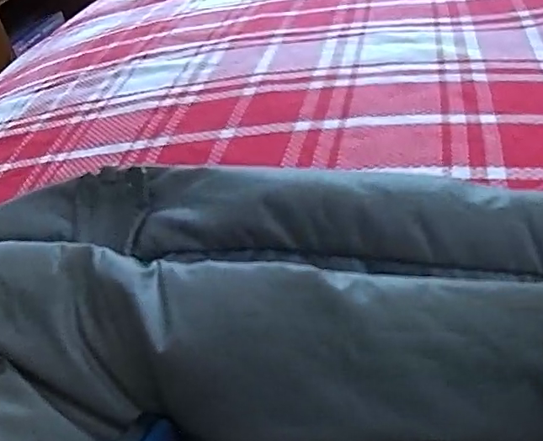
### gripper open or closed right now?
Can't tell, no gripper fingers are clearly visible in the view.

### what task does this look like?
Probably handling or folding a garment on a bed, though a single frame doesn't confirm it.

### Give me the range from the camera to the bed at [434, 55].
27.1 centimetres

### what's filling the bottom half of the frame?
A grey-green piece of fabric with a stitched band along its top, likely a garment.

